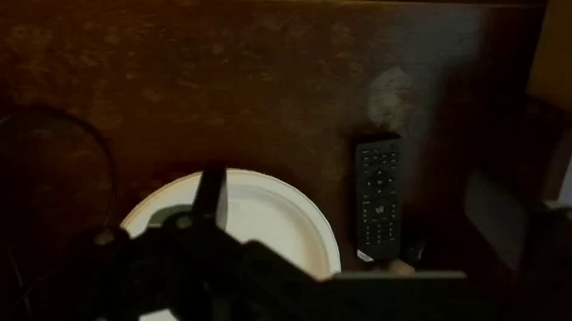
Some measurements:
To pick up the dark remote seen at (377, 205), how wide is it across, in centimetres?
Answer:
Maybe 4.7 centimetres.
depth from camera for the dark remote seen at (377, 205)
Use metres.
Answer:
It's roughly 0.500 metres from the lens.
